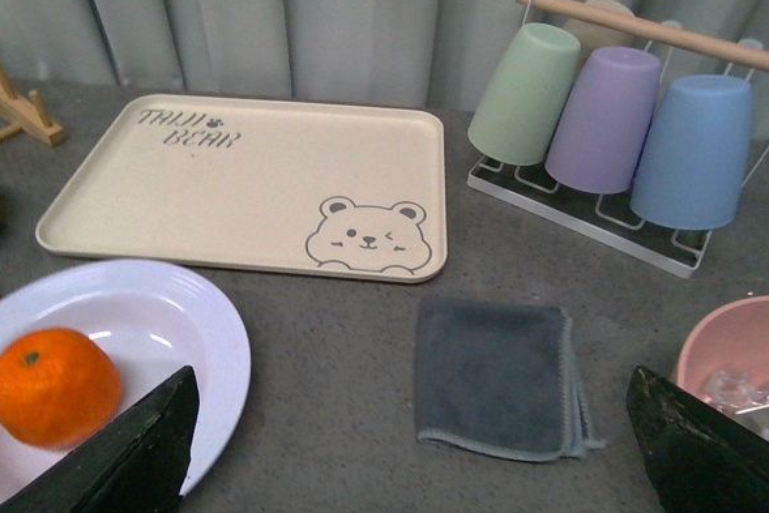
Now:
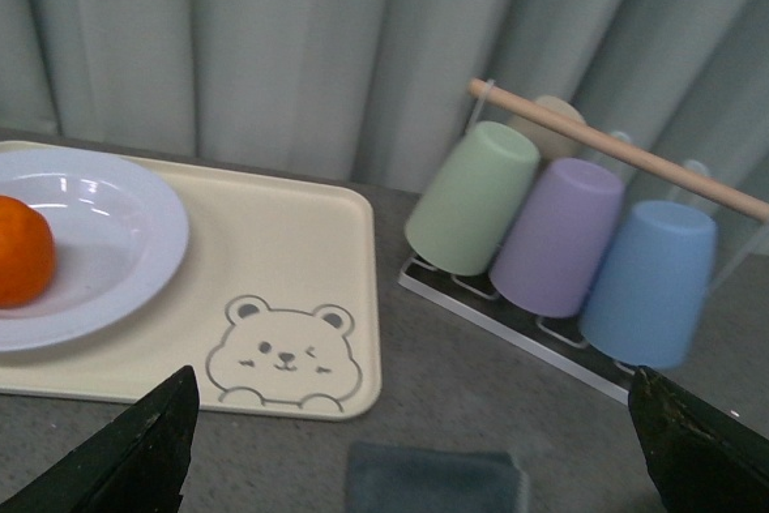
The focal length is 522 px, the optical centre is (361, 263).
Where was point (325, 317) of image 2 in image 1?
[402, 211]
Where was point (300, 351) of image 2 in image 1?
[381, 235]
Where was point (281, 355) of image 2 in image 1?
[365, 238]
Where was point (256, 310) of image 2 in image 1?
[344, 206]
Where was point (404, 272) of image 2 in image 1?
[471, 174]
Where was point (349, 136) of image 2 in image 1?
[422, 64]
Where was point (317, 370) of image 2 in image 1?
[394, 248]
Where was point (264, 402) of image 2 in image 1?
[351, 270]
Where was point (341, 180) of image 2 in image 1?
[417, 106]
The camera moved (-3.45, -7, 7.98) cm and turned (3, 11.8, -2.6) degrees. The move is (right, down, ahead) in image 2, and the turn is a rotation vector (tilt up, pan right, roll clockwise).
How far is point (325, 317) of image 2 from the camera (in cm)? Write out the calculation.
Match in image 1: (402, 211)
Lens distortion: small
Corrected for the turn = (402, 211) rotated by (-3, -11.8, 2.6) degrees = (296, 238)
Shift in y = 238 - 317 = -79 px
Pixels from centre = 238 - 263 = -25 px
Depth = (focal length × move down - pixels from centre × move ahead) / shift = (522 × (-7) - (-25) × 7.98) / (-79) = (-3654 - (-199.5)) / (-79) = -3454.5 / (-79) = 43.7 cm
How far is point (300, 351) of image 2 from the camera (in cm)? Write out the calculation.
Match in image 1: (381, 235)
Lens distortion: small
Corrected for the turn = (381, 235) rotated by (-3, -11.8, 2.6) degrees = (273, 261)
Shift in y = 261 - 351 = -90 px
Pixels from centre = 261 - 263 = -2 px
Depth = (focal length × move down - pixels from centre × move ahead) / shift = (522 × (-7) - (-2) × 7.98) / (-90) = (-3654 - (-15.96)) / (-90) = -3638.04 / (-90) = 40.4 cm
